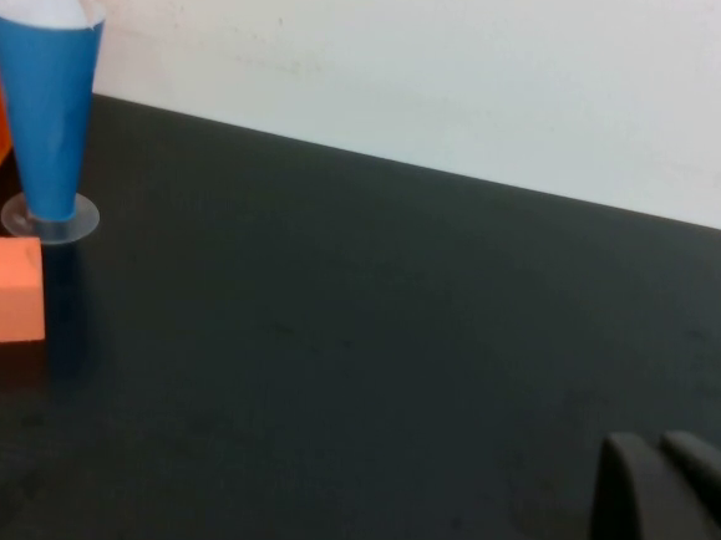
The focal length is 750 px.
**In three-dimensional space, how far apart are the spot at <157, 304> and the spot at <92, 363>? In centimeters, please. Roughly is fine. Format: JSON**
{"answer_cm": 5}

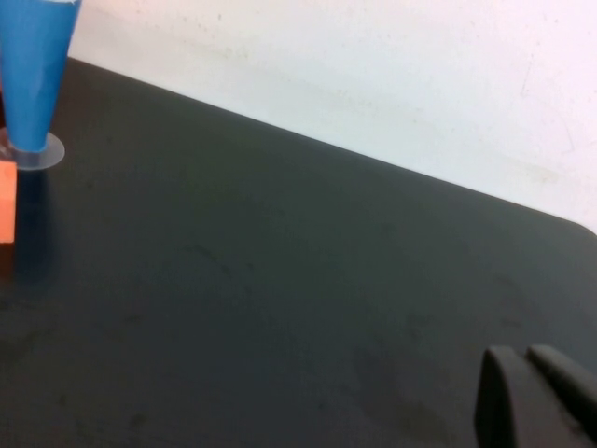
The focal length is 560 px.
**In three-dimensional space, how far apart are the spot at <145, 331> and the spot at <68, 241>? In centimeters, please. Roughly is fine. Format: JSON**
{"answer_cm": 8}

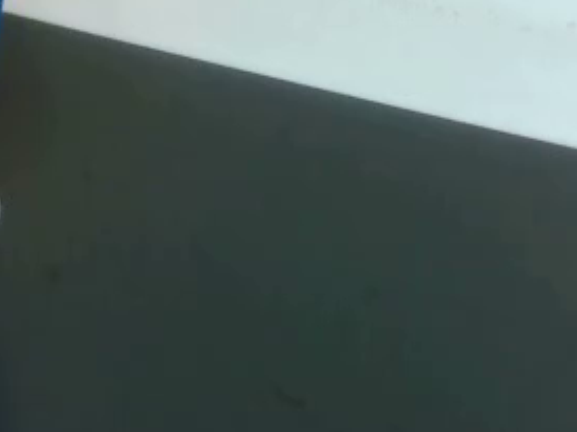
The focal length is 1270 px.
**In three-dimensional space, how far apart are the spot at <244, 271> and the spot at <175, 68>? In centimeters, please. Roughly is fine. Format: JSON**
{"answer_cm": 15}

